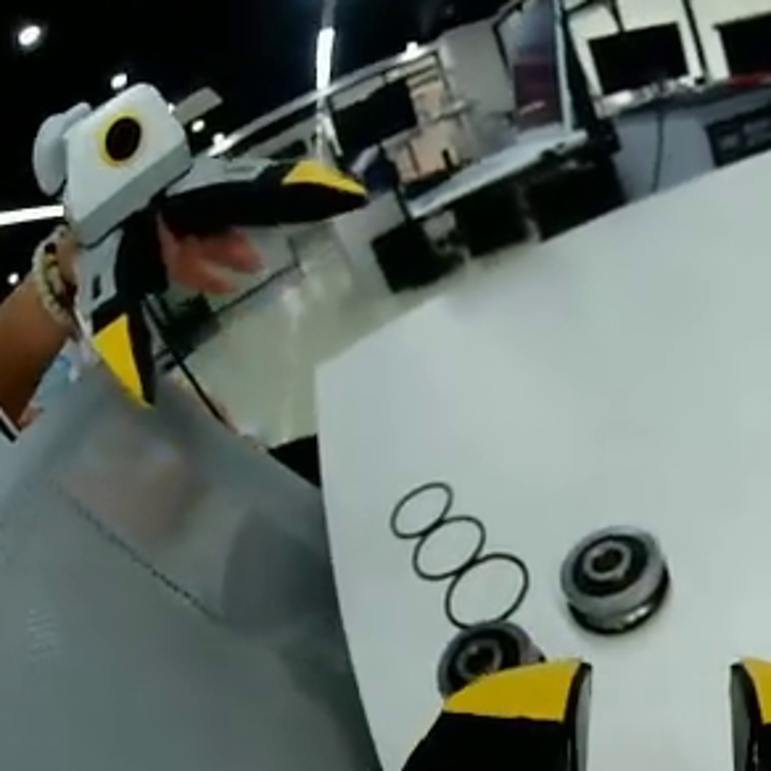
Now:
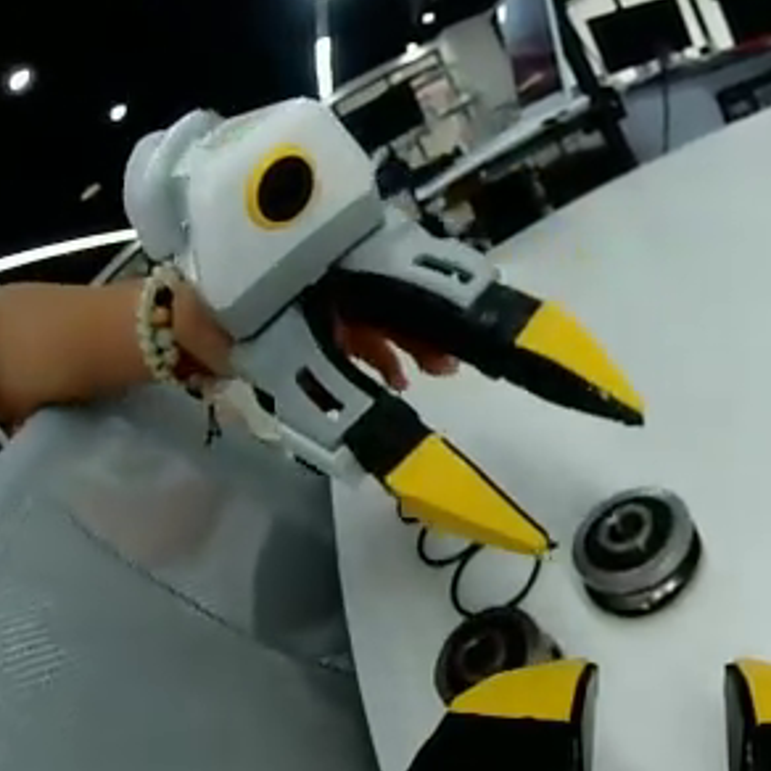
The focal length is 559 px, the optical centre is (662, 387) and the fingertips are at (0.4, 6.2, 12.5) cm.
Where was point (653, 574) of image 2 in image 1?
[630, 600]
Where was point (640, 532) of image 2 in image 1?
[619, 564]
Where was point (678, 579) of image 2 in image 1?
[650, 605]
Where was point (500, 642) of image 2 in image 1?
[496, 650]
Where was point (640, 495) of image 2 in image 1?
[618, 533]
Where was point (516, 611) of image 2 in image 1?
[507, 624]
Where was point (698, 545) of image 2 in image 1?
[667, 579]
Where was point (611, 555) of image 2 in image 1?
[593, 582]
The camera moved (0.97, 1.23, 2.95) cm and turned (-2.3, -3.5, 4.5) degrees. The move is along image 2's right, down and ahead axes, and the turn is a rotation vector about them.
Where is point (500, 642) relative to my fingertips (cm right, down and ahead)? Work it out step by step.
In image 1: (496, 650)
Lens distortion: noticeable, but triangulation still works here
Without the rotation = (496, 650) rotated by (2.3, 3.5, -4.5) degrees = (555, 630)
Shift in x = 555 - 500 = 55 px
Pixels from centre = 555 - 662 = -107 px
Depth = (focal length * move right - pixels from centre * move ahead) / shift = (559 * 0.97 - (-107) * 2.95) / 55 = (542.23 - (-315.65)) / 55 = 857.88 / 55 = 15.6 cm
Right of the camera: about -5.0 cm
Down from the camera: about 7.9 cm
From the fingertips = (right, down, depth) - fingertips = (-5.0, 7.9, 15.6) - (0.4, 6.2, 12.5) = (-5.4, 1.7, 3.1) cm
Between the fingers? no
